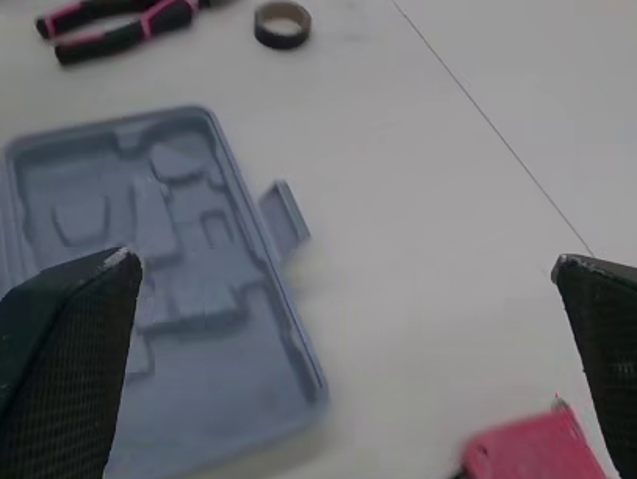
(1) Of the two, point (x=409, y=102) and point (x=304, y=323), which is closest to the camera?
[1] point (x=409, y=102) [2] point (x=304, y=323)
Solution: [2]
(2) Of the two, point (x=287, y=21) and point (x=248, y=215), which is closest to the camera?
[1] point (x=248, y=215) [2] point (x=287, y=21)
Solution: [1]
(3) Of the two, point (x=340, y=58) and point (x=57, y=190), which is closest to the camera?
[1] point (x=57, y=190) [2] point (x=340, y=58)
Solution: [1]
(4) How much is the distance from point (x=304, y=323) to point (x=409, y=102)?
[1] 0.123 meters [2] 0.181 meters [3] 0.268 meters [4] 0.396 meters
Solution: [2]
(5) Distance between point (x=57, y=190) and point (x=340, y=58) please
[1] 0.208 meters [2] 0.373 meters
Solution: [1]
